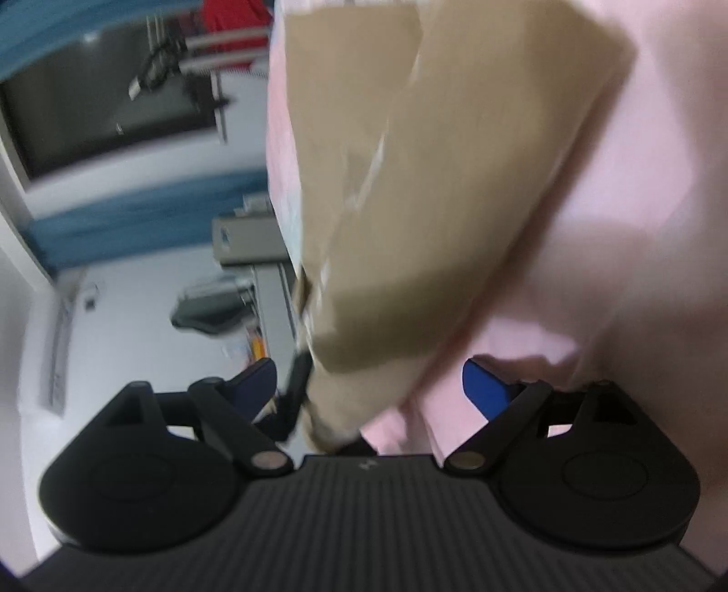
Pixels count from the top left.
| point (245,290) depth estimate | 1865mm |
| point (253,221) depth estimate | 1597mm |
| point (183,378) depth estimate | 1522mm |
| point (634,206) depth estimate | 72mm |
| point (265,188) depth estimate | 1943mm |
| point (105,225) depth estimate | 1627mm |
